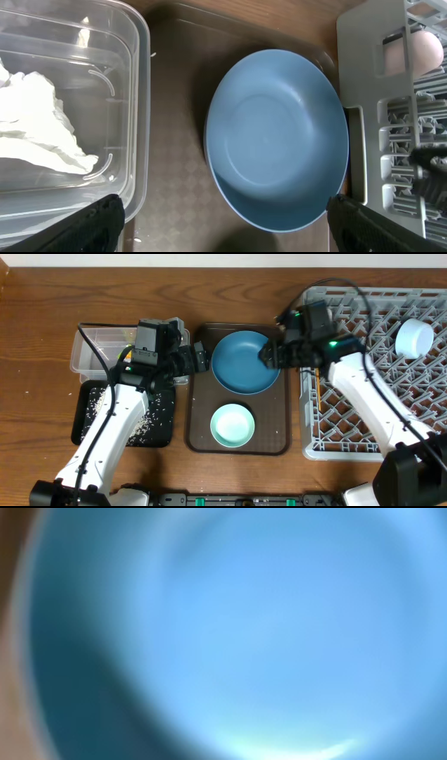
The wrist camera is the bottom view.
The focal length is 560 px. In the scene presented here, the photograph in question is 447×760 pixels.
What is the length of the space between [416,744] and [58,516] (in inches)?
6.73

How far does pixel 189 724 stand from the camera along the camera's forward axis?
0.838ft

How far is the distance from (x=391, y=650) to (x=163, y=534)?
0.114m

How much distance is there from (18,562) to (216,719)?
0.470 feet

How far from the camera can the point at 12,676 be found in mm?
307

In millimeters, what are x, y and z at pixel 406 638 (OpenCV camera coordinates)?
(72, 2, 217)

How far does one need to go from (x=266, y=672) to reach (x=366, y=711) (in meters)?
0.045

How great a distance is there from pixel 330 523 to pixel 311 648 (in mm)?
52

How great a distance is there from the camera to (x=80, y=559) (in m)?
0.249

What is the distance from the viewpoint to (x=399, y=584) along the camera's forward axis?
0.715 ft

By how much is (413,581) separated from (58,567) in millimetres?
148

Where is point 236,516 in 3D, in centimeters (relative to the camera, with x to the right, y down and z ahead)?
(0.6, -5.2, 24.7)

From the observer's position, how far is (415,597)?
215mm

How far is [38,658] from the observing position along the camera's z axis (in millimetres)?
239

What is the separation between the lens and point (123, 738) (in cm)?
25.3

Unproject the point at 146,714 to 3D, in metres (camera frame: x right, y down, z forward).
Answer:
(-0.036, 0.037, 0.260)

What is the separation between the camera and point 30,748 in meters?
0.302

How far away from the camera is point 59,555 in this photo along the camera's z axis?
0.242m
